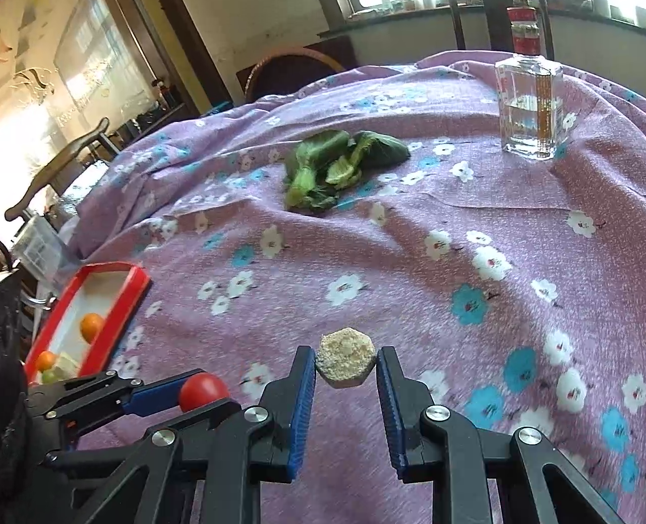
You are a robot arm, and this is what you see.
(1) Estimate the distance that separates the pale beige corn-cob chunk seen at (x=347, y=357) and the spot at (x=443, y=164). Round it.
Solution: About 22cm.
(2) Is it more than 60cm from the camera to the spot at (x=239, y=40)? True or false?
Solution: True.
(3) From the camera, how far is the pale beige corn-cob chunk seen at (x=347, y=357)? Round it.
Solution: It's about 12cm away.
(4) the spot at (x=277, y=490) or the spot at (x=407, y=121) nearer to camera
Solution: the spot at (x=277, y=490)
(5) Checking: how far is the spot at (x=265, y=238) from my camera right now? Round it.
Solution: Roughly 26cm.
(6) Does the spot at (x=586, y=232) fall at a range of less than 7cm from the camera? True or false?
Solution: False.
